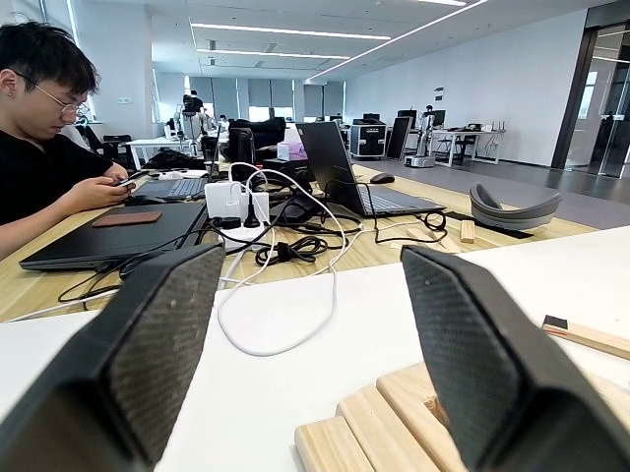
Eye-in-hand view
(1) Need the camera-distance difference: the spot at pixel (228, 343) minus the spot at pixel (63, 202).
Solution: -44 centimeters
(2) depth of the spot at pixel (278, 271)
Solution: 48 centimeters
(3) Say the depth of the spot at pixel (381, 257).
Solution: 54 centimeters
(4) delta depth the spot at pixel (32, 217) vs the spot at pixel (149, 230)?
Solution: 10 centimeters
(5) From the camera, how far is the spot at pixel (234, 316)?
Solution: 36 centimeters
